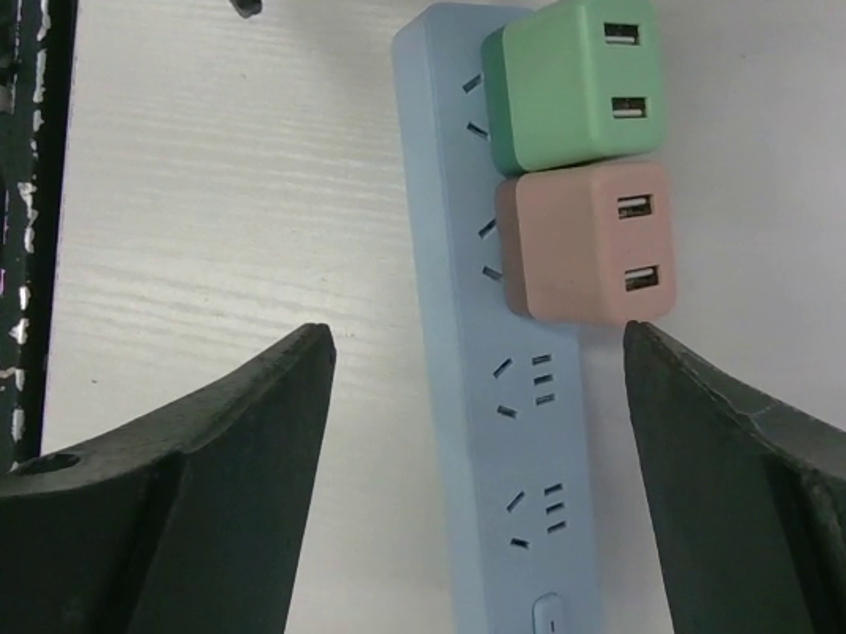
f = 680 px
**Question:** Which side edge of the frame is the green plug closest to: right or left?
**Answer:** right

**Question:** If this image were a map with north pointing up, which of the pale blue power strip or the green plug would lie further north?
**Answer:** the green plug

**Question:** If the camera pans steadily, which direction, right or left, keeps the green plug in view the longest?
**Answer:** right

